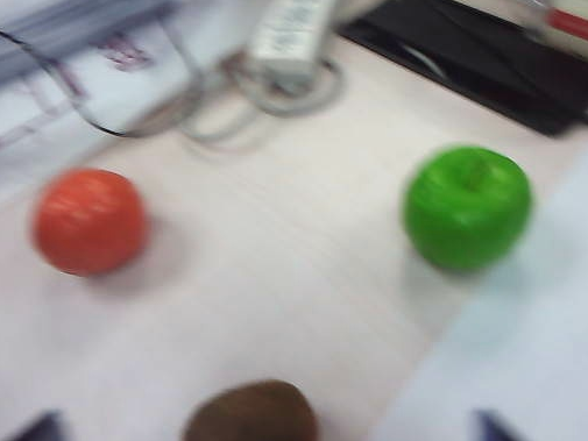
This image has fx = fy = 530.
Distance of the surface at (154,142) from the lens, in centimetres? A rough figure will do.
49 cm.
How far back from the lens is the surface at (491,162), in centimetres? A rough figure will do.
32 cm.
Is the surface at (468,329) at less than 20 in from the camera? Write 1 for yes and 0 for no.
1
